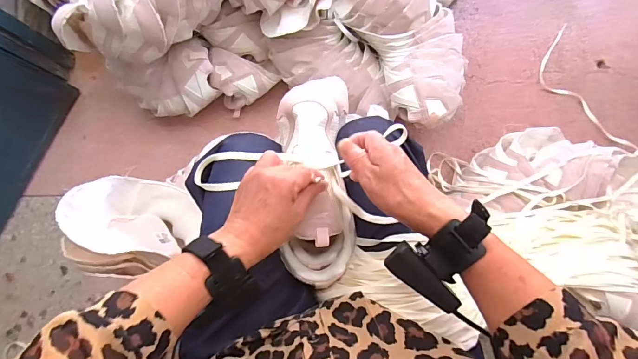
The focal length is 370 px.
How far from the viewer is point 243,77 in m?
0.81

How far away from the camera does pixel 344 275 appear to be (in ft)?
1.46

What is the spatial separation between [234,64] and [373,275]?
1.932 ft

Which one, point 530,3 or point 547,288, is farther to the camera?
point 530,3

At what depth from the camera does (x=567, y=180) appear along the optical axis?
2.359 ft

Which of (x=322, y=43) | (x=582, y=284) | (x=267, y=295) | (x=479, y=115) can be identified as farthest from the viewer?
(x=479, y=115)

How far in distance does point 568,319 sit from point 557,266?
470mm

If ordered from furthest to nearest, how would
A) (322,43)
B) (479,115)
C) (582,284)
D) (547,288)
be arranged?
(479,115), (322,43), (582,284), (547,288)

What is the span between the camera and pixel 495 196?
70.5 centimetres

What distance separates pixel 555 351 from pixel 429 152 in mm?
652

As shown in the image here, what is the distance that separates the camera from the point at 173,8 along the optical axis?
24.84 inches

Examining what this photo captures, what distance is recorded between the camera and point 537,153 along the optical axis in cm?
79.0

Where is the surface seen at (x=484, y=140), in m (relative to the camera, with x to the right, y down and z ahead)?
(0.391, -0.092, 0.878)

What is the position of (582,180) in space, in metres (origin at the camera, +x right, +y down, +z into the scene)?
(0.503, 0.002, 0.710)

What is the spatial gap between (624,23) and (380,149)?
3.013 feet

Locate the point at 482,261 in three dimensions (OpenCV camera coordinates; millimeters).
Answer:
(127, 64, 288)

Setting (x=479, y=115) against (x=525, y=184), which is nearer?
(x=525, y=184)

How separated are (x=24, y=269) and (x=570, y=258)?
1.20m

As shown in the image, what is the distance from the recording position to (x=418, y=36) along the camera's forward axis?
70.3 centimetres

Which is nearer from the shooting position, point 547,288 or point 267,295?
point 547,288

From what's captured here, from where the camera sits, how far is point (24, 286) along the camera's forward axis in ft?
2.98

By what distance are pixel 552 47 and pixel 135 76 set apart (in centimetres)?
96.8

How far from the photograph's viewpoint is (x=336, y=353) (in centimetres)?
31.5
